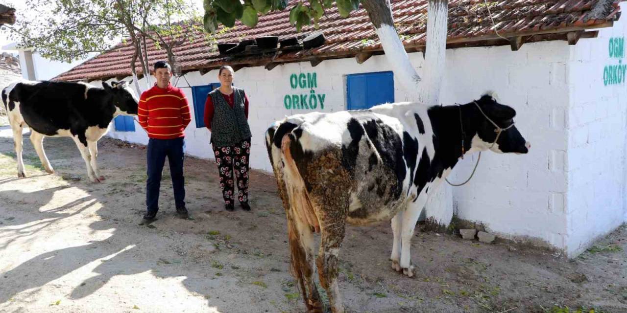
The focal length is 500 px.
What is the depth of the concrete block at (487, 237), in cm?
620.7
